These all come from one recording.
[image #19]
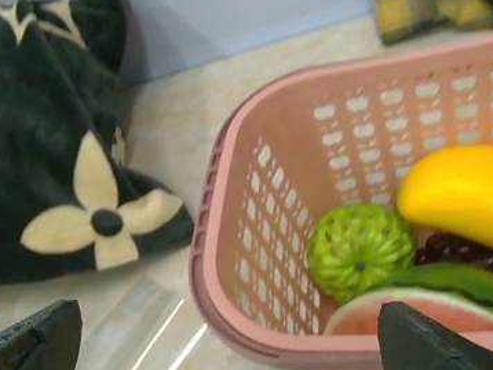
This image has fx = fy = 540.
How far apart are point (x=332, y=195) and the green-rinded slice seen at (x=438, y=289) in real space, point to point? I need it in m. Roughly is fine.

roughly 0.14 m

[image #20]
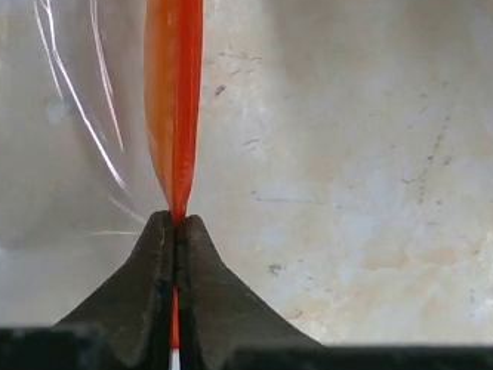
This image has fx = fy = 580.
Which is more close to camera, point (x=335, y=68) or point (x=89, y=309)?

point (x=89, y=309)

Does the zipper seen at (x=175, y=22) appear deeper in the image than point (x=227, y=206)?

nope

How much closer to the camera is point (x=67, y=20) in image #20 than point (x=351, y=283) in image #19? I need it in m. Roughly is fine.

0.22 m

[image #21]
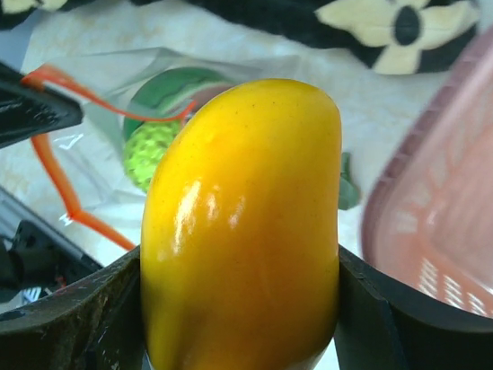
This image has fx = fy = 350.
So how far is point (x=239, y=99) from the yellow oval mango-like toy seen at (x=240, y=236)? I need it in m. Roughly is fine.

roughly 0.04 m

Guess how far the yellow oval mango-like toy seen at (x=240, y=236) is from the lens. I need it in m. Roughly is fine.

roughly 0.09 m

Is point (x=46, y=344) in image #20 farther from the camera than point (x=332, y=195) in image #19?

nope

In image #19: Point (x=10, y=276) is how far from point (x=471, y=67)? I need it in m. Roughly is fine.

roughly 0.43 m

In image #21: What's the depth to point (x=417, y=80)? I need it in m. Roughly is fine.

roughly 0.35 m

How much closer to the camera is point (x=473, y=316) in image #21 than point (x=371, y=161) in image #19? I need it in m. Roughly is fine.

0.33 m

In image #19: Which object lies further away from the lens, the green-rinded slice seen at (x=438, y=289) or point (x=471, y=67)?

point (x=471, y=67)

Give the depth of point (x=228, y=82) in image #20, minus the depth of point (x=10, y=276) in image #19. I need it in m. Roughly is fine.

-0.33 m

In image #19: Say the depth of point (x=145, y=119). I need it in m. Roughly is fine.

roughly 0.69 m

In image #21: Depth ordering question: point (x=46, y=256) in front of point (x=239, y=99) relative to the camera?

nope

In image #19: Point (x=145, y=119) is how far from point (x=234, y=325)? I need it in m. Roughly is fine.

roughly 0.48 m

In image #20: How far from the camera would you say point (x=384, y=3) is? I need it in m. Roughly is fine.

roughly 0.19 m

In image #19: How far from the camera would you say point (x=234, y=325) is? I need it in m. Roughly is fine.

roughly 0.25 m

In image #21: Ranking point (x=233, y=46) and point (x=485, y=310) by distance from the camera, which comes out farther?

point (x=233, y=46)

